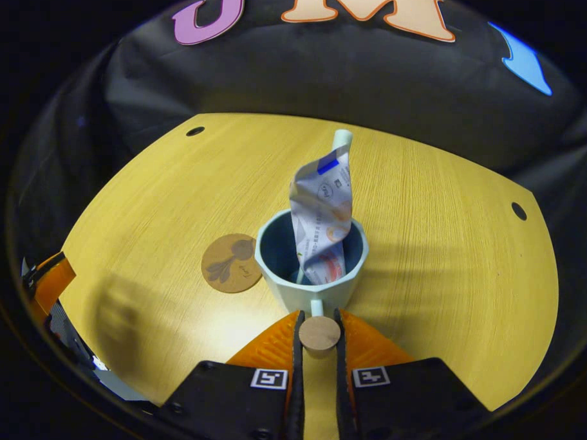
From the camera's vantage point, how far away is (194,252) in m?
0.23

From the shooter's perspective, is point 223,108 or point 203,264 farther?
point 223,108

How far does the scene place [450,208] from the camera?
25.1 centimetres

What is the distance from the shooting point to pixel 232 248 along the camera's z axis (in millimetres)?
236

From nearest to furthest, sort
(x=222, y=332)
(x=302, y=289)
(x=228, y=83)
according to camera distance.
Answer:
(x=302, y=289)
(x=222, y=332)
(x=228, y=83)

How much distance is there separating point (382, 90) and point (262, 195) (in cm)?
35.2

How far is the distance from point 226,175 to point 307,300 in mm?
273

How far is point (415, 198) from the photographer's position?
266mm

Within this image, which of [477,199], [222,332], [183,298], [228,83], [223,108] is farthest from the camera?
[223,108]

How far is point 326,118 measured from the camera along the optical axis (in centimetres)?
44.1

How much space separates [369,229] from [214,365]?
0.23 m

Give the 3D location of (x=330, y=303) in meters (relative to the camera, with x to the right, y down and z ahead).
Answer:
(0.023, 0.061, 0.121)

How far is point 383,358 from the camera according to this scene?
0.217ft

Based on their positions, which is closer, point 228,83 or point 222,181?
point 222,181

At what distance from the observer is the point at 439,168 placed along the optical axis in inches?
12.36

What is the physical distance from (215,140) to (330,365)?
1.586ft

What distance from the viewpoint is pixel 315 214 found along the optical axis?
0.11 m

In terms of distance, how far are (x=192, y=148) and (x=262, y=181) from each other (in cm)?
23.5

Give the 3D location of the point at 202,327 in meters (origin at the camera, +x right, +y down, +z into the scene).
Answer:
(-0.101, 0.127, 0.177)

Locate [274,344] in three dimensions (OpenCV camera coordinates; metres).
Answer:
(-0.012, 0.072, 0.088)

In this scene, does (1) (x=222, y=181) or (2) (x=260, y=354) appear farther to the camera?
(1) (x=222, y=181)

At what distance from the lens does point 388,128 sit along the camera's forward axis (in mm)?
396

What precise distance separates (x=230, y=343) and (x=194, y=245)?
0.14m
